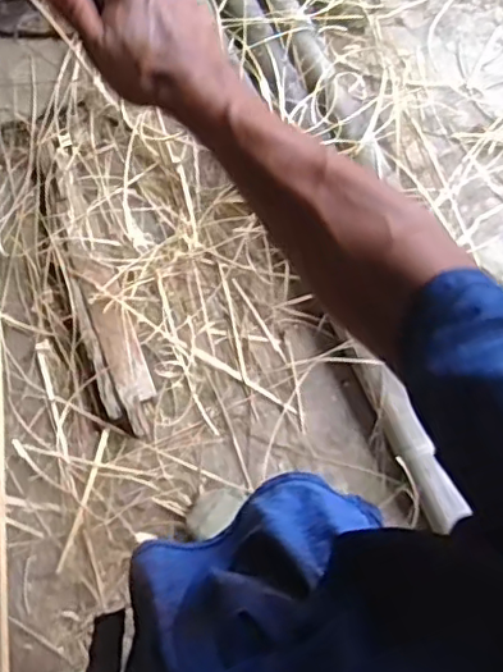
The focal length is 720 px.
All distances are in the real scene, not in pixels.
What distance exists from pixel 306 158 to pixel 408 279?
97mm

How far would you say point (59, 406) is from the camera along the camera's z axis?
1303 millimetres

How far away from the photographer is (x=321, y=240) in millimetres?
422

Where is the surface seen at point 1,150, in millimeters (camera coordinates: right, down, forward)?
(-482, -358, 1342)

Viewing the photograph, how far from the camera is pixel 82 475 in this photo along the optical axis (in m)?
1.288

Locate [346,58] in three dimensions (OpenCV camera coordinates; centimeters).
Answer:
(19.2, -55.8, 138.7)

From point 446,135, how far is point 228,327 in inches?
21.82

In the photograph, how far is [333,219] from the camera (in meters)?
0.414

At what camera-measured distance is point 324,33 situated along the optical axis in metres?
1.363

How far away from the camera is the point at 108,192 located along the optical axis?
132.7 cm

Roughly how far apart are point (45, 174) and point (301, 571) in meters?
1.019

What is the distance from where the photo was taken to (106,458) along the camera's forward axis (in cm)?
129.4

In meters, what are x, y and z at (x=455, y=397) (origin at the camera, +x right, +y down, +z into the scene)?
(0.093, 0.026, 0.348)

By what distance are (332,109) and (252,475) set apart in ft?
2.155

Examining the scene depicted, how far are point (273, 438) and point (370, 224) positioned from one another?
36.69 inches

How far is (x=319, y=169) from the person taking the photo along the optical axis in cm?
42.3

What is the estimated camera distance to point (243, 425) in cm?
131.5
